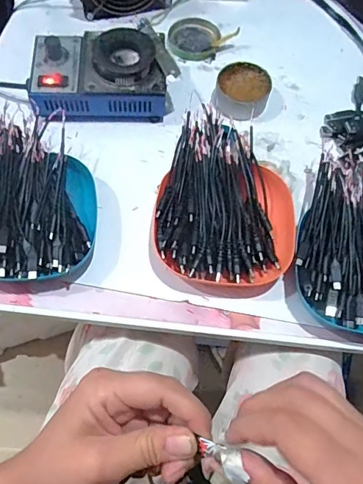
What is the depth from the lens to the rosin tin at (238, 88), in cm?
51.1
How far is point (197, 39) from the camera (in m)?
0.557
